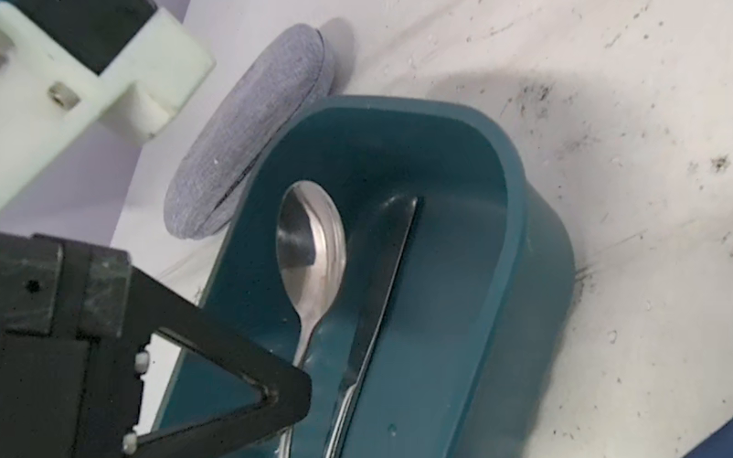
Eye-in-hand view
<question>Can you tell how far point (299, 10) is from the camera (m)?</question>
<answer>0.475 metres</answer>
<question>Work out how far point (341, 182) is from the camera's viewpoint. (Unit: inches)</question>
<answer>12.7 inches</answer>
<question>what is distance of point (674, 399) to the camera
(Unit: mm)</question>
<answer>194 millimetres</answer>
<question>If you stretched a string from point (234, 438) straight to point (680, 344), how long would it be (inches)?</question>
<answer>6.1 inches</answer>
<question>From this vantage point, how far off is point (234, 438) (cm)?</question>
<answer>20.7 centimetres</answer>
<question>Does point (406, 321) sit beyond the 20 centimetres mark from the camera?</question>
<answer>yes</answer>
